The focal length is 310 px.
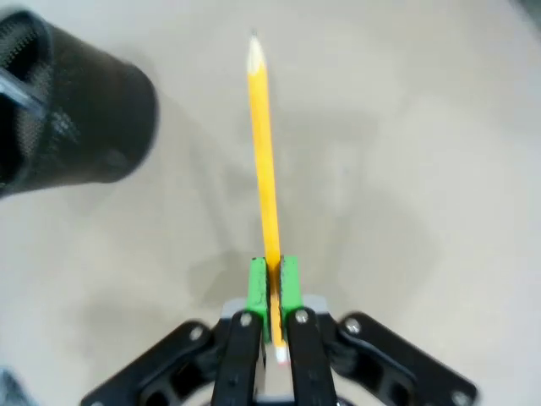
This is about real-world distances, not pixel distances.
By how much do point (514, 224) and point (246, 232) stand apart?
0.189 metres

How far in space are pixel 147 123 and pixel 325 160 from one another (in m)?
0.104

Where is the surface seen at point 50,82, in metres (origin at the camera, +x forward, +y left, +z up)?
(0.077, 0.074, 0.042)

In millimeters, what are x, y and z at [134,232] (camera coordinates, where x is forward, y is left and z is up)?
(184, 88, -15)

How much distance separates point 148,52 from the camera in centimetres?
16.5

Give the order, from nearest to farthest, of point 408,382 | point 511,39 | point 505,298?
point 408,382
point 511,39
point 505,298

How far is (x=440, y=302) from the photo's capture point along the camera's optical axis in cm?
18.1

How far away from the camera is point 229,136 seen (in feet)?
0.563

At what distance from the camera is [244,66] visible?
0.164 meters

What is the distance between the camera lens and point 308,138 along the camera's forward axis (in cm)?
17.0

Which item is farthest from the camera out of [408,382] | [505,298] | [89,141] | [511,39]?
[505,298]

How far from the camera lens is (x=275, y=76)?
0.540ft

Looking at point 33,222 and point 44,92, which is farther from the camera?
point 33,222

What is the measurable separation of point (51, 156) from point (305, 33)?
0.148m

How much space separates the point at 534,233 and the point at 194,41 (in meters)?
0.274

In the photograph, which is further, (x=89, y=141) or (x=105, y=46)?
(x=105, y=46)

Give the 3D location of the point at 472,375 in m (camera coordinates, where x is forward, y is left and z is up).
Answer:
(0.190, -0.168, -0.139)

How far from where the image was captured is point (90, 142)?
115 millimetres

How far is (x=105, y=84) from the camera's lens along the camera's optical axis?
0.113 metres

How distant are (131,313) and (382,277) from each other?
17.2 centimetres

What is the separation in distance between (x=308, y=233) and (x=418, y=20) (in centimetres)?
15.4

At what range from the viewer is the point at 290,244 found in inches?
7.09
